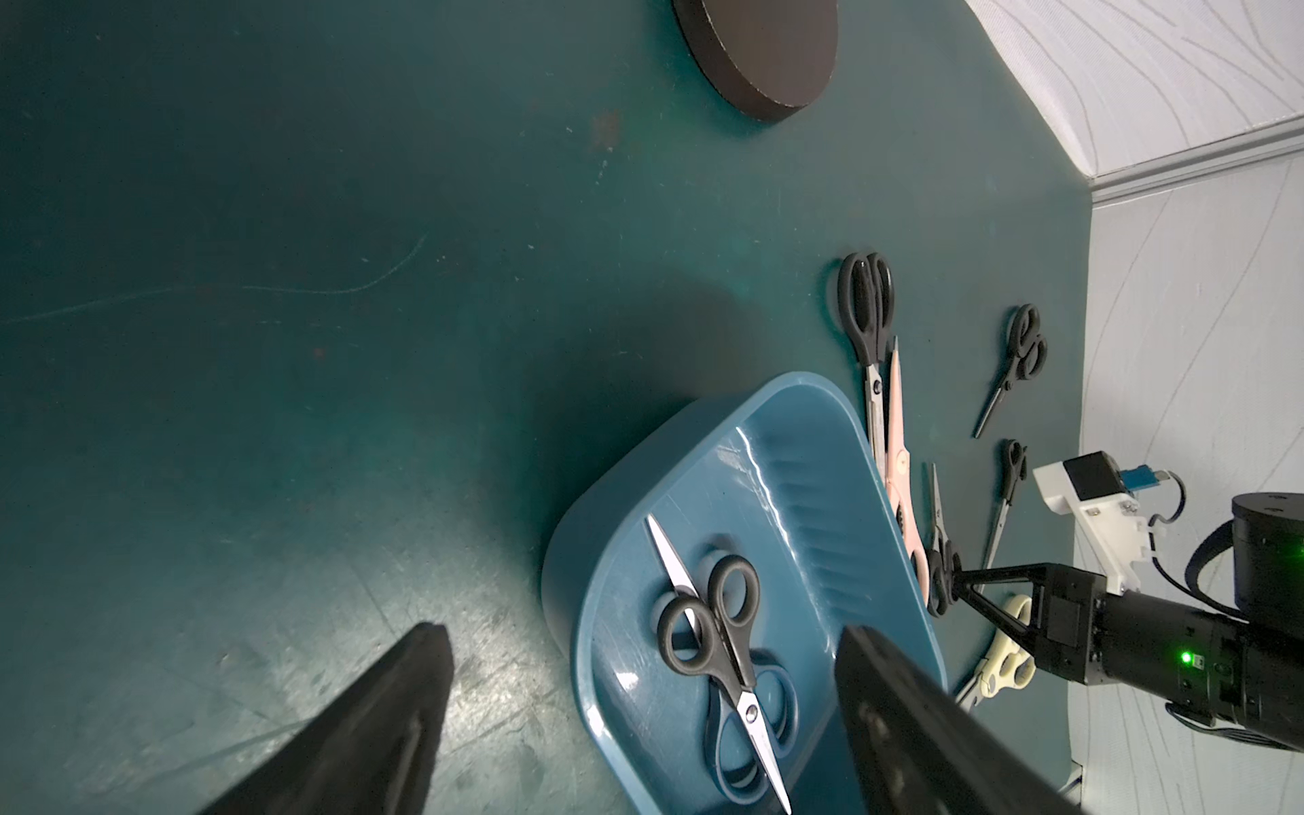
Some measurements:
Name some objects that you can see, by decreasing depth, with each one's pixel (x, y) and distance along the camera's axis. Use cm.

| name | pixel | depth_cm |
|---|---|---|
| black-handled scissors | [1026, 354] | 45.7 |
| black-handled scissors | [1014, 454] | 45.1 |
| pink scissors | [897, 479] | 32.5 |
| black-handled scissors | [866, 291] | 30.7 |
| blue plastic bin | [782, 476] | 25.3 |
| black round object | [770, 60] | 24.5 |
| blue-handled scissors | [738, 776] | 24.5 |
| blue-handled scissors | [723, 655] | 22.3 |
| black-handled scissors | [723, 655] | 22.3 |

